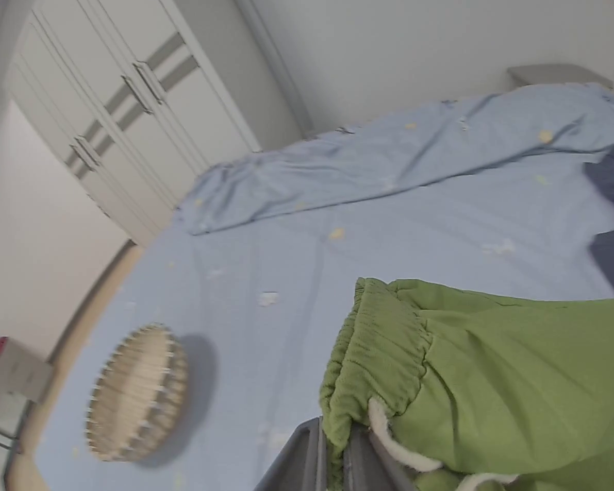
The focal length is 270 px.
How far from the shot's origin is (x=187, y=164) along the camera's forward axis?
1396 mm

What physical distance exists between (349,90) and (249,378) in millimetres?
1512

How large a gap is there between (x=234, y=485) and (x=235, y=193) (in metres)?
0.813

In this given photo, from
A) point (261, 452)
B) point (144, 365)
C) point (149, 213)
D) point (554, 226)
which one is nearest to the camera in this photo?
point (261, 452)

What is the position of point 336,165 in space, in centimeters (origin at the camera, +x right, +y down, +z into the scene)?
(7.3, -20.3, 67.1)

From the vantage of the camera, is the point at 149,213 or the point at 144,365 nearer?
the point at 144,365

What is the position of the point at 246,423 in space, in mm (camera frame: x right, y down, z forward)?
(-94, 254, 332)

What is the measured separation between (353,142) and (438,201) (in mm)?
339

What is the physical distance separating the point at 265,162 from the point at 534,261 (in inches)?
32.35

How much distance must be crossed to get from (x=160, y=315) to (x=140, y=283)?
1.034 feet

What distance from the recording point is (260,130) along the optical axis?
1.239 meters

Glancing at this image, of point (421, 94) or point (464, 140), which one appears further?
point (421, 94)

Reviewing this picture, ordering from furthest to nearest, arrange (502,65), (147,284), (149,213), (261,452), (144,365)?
(149,213), (502,65), (147,284), (144,365), (261,452)

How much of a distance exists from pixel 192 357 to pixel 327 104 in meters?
1.489

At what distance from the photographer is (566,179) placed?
377 millimetres

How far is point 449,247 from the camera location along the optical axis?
39.8 cm

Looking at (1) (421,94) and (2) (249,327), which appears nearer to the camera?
(2) (249,327)

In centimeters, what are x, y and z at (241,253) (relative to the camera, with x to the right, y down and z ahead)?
(-16.7, 1.8, 67.8)

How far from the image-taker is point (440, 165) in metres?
0.531

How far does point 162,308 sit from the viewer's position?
683 millimetres

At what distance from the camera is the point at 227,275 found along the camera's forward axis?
2.077ft

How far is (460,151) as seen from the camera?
1.698ft

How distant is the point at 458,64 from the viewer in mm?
1110
